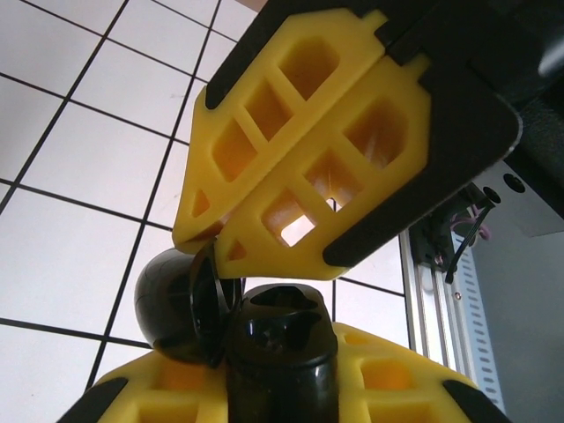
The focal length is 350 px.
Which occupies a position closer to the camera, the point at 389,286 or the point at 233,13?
the point at 389,286

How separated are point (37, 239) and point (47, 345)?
0.079 metres

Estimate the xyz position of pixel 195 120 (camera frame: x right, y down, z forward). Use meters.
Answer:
(-0.020, -0.021, 0.080)

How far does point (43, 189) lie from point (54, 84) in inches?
4.45

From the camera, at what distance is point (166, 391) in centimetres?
6.0

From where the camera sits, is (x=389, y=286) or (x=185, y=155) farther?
(x=389, y=286)

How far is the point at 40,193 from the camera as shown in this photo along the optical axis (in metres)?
0.278

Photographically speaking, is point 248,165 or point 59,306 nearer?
point 248,165

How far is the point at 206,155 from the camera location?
0.078 metres

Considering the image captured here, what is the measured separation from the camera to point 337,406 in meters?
0.060

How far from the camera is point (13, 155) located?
28.1 centimetres

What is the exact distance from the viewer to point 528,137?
79 mm

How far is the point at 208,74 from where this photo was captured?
1.387ft

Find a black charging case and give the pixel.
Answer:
[280, 347]

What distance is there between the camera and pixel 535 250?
563 mm

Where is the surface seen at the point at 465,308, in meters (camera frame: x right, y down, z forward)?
(0.239, 0.123, 0.445)

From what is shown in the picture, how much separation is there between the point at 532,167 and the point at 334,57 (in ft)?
0.193

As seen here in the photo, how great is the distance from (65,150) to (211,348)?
1.009ft
